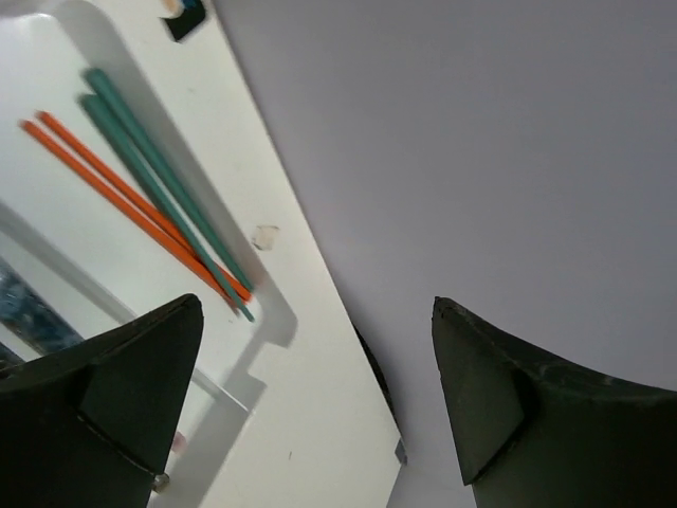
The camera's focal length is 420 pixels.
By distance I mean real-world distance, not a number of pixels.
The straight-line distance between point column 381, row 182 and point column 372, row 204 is 0.029 metres.
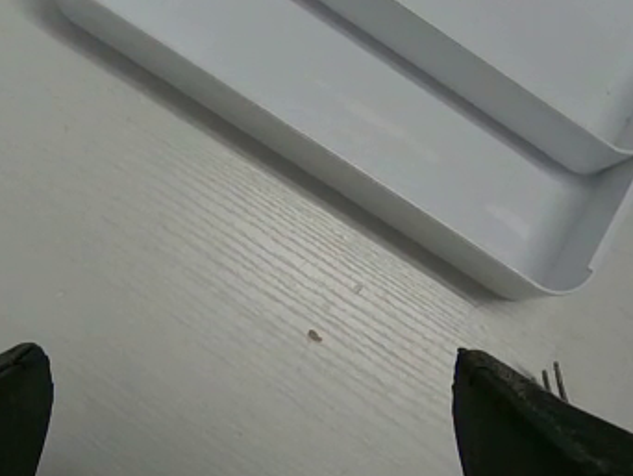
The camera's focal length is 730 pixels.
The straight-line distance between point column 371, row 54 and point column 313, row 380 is 0.155 metres.
